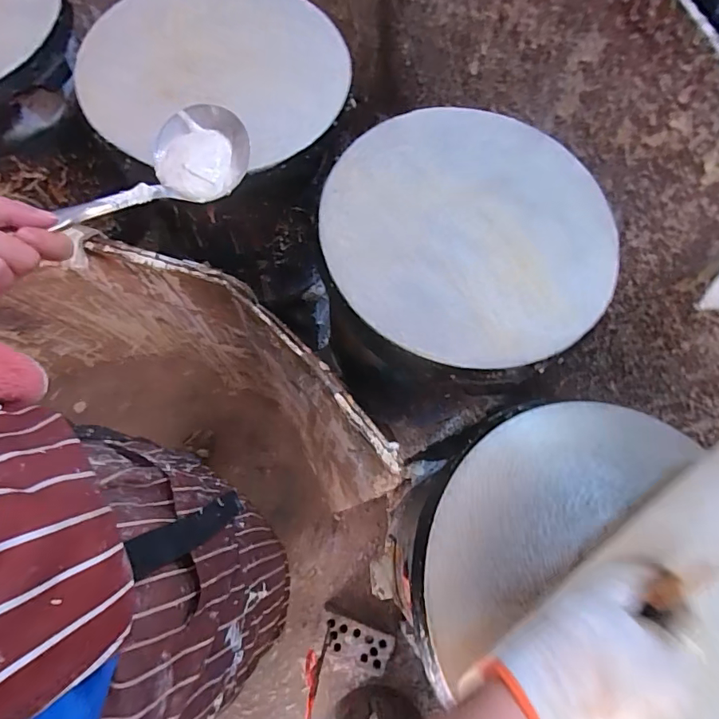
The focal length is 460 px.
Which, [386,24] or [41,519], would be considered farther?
[386,24]

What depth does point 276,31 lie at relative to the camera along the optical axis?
0.72m

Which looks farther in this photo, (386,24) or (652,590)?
(386,24)

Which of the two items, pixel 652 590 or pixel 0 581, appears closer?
pixel 0 581

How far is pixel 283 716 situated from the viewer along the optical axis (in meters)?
1.14

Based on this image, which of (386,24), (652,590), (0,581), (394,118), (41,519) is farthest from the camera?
(386,24)

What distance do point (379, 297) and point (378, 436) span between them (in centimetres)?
18.6

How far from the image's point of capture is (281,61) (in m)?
0.70

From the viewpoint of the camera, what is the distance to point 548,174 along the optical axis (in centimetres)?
58.5

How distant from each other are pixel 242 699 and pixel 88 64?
1370 mm

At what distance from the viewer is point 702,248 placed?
25.12 inches

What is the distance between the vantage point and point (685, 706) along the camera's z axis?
254 mm

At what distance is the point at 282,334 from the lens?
2.096ft

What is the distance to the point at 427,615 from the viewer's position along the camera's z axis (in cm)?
44.7

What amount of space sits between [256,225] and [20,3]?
0.48 meters

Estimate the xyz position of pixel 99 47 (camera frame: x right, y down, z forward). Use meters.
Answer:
(-0.388, -0.466, 0.683)

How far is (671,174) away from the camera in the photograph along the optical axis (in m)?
0.65

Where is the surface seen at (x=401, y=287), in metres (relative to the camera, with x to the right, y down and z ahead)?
(0.050, -0.087, 0.551)

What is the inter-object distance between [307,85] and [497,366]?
50.0cm

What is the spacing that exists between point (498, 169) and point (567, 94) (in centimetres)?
34.3

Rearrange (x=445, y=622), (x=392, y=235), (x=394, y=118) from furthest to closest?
(x=394, y=118) > (x=392, y=235) > (x=445, y=622)

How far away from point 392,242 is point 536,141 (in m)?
0.26

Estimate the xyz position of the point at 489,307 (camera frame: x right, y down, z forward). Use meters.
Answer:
(0.155, -0.062, 0.548)
